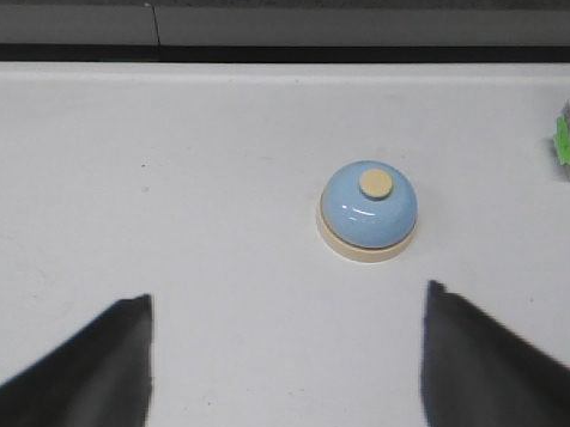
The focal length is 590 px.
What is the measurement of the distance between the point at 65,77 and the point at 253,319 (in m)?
0.24

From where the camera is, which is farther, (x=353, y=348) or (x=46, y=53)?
(x=46, y=53)

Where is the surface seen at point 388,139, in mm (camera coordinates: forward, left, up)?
(418, -74, 53)

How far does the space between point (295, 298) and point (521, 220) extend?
0.16 m

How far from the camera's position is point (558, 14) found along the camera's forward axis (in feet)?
1.38

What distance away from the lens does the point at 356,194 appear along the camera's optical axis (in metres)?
0.35

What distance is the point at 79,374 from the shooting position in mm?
87

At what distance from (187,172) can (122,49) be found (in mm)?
127

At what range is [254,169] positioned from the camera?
40.0 centimetres

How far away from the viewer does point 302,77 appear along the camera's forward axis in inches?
17.61

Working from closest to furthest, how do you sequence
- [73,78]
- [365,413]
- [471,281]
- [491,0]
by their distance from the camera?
[365,413], [471,281], [491,0], [73,78]

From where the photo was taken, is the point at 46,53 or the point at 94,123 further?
the point at 46,53

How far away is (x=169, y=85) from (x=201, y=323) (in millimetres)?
190

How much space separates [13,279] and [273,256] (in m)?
0.15

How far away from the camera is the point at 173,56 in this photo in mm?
452

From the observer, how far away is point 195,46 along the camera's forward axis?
0.45 meters

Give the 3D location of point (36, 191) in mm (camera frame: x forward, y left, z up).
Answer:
(383, 161, 14)

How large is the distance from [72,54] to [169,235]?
183 millimetres

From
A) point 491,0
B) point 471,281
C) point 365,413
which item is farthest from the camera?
point 491,0

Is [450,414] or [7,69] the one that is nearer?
[450,414]

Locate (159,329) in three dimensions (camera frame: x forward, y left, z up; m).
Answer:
(0.339, 0.072, -0.066)

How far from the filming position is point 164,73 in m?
0.44

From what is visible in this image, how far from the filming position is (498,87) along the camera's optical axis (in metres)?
0.45
